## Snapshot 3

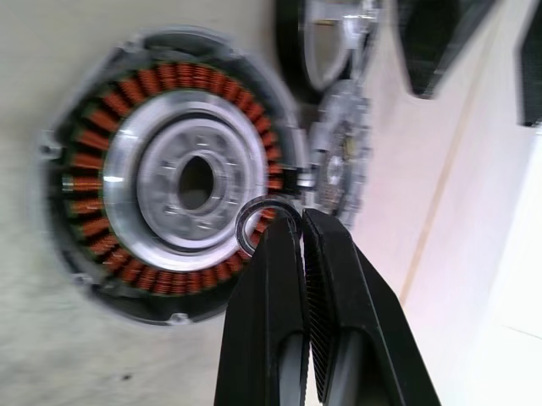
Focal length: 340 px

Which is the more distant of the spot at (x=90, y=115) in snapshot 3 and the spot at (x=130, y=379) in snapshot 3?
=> The spot at (x=130, y=379) in snapshot 3 is the more distant one.
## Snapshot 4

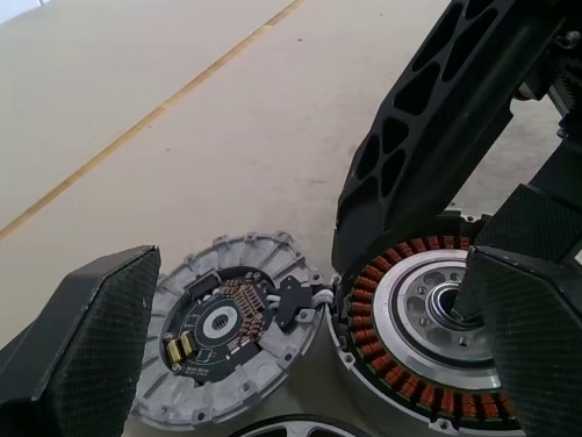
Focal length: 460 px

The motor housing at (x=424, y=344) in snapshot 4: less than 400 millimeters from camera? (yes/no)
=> Yes.
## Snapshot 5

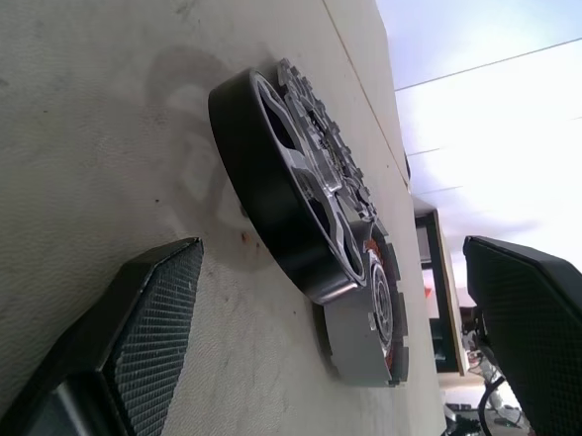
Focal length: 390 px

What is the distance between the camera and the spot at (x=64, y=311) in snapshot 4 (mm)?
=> I'd estimate 66 millimeters.
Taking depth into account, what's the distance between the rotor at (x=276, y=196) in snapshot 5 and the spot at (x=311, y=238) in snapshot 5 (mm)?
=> Estimated: 16 millimeters.
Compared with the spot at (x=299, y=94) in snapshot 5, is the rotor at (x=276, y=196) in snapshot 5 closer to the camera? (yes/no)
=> Yes.
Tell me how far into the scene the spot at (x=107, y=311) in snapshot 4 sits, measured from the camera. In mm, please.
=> It's roughly 71 millimeters from the lens.
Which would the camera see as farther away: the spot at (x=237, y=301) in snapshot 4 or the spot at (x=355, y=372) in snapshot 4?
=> I think the spot at (x=237, y=301) in snapshot 4.
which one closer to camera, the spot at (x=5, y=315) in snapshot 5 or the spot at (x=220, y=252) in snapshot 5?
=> the spot at (x=5, y=315) in snapshot 5
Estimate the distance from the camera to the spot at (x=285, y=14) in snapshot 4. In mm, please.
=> Depth: 476 millimeters.
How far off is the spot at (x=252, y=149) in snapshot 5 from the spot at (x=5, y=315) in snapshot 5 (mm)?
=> Best guess: 68 millimeters.
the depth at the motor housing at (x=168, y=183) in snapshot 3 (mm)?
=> I'd estimate 111 millimeters.
